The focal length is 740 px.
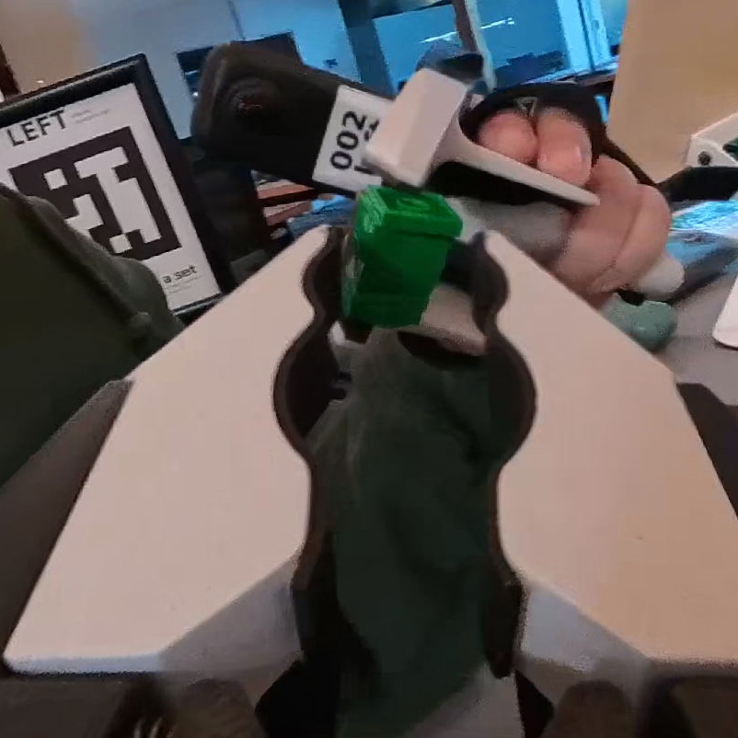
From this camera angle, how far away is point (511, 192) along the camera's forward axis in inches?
8.70

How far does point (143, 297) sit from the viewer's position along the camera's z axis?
40.4 centimetres

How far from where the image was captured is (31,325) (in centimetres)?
35.5

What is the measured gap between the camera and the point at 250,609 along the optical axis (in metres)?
0.071

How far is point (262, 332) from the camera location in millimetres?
105

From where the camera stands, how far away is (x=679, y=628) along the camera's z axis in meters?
0.067

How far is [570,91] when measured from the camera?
218 millimetres

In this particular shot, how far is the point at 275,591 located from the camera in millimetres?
72
